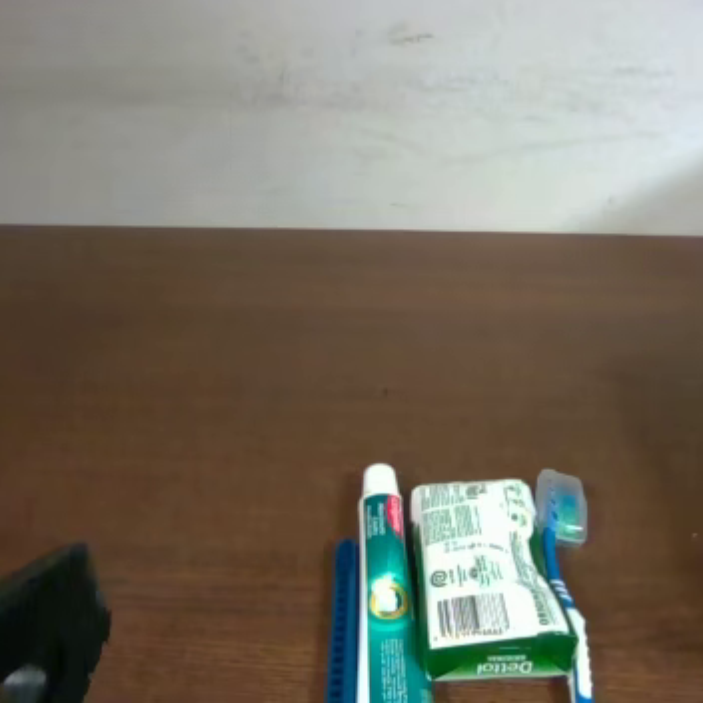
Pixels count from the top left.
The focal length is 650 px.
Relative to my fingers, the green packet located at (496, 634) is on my right.
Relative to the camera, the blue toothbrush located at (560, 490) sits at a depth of 320 millimetres.
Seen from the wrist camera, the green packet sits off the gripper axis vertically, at 124 millimetres down.
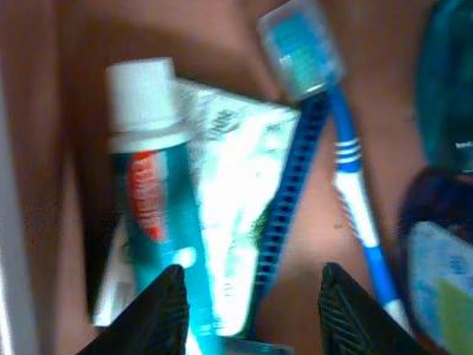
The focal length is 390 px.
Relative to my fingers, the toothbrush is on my right.
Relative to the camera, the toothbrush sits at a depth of 152 millimetres.
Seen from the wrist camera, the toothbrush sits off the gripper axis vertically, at 39 millimetres up.
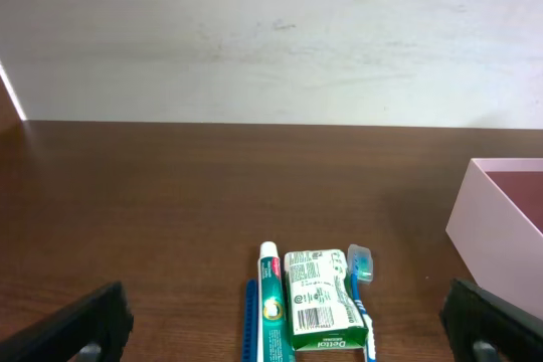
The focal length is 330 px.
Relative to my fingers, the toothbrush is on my right.
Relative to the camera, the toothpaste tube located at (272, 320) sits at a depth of 254 millimetres.
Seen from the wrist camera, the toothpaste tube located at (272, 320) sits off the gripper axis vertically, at 136 millimetres down.
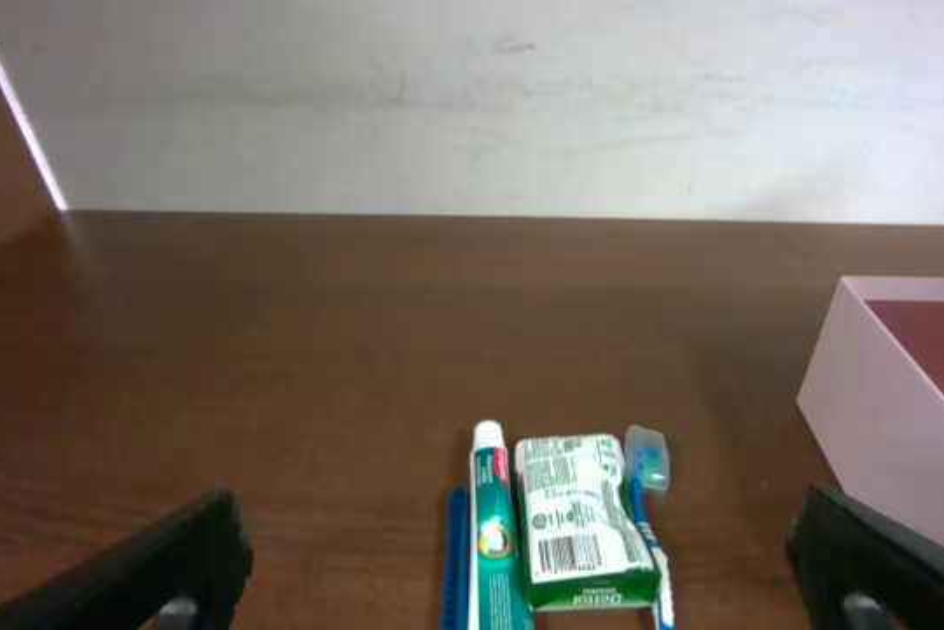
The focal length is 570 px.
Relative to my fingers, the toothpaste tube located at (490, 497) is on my left.
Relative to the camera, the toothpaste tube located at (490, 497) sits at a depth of 278 millimetres.
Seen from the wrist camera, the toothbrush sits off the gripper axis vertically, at 145 millimetres down.
